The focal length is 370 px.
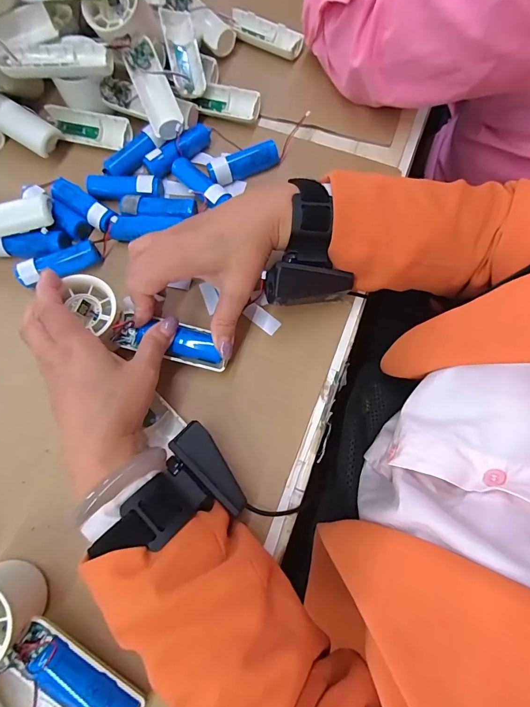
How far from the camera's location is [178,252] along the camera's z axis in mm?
275

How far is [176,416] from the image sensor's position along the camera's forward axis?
31.1cm

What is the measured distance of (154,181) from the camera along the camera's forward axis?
1.193ft

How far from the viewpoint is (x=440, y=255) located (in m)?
0.302

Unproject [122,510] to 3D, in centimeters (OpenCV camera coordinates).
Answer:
(-8.5, 9.4, 22.6)

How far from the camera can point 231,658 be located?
203 millimetres

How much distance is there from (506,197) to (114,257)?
350 mm

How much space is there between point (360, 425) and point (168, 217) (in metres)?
0.279

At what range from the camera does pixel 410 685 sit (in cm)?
16.7

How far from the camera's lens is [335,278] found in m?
0.305

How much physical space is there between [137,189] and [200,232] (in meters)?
0.133

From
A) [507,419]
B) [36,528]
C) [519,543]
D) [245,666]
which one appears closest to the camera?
[519,543]

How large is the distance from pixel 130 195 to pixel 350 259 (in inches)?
8.69

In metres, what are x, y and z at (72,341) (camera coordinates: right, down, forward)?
(-0.134, -0.009, 0.261)

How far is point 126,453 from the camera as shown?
0.794ft

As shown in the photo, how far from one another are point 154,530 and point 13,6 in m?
0.481

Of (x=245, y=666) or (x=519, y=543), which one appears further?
(x=245, y=666)

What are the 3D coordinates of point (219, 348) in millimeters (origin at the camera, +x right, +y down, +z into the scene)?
(-36, -5, 301)

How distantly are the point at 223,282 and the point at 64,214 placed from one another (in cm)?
19.3

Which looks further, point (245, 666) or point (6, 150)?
point (6, 150)

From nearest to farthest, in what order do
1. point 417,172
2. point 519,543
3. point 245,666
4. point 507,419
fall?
1. point 519,543
2. point 245,666
3. point 507,419
4. point 417,172

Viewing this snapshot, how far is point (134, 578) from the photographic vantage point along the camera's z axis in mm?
207

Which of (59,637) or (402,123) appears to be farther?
(402,123)
